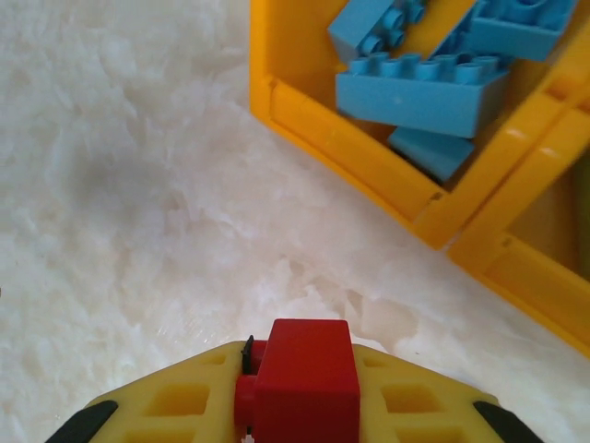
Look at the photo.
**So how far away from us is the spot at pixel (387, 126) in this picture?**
The depth of the spot at pixel (387, 126) is 18.6 centimetres.

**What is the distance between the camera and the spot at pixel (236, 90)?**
The spot at pixel (236, 90) has a depth from the camera of 23.4 centimetres.

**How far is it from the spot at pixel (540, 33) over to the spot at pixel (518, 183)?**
Measured in 3D, the distance from the spot at pixel (540, 33) to the spot at pixel (518, 183) is 6.7 centimetres.

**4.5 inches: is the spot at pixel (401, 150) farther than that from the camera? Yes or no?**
yes

